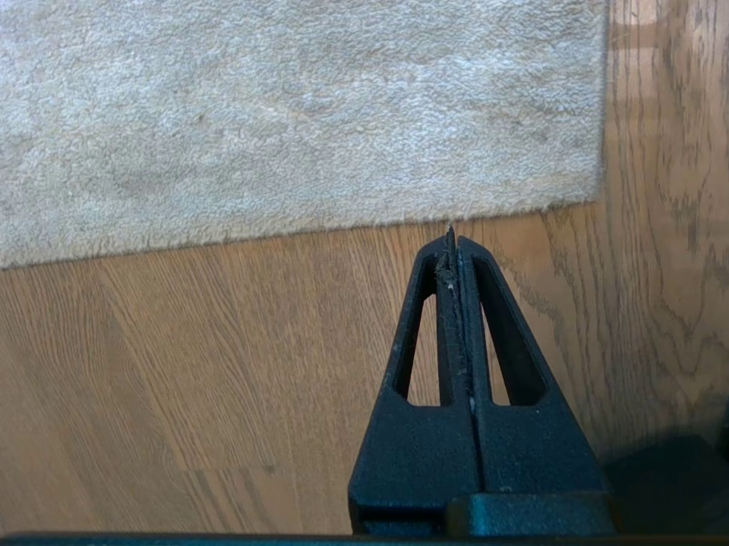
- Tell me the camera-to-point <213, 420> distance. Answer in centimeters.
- about 58.4 cm
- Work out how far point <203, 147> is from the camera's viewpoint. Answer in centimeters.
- about 44.9 cm
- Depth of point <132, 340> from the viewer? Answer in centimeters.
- about 55.5 cm
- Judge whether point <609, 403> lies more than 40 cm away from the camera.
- yes
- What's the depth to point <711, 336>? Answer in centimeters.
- about 46.7 cm
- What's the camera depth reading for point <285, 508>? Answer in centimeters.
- about 62.0 cm
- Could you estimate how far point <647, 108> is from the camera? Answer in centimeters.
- about 39.7 cm
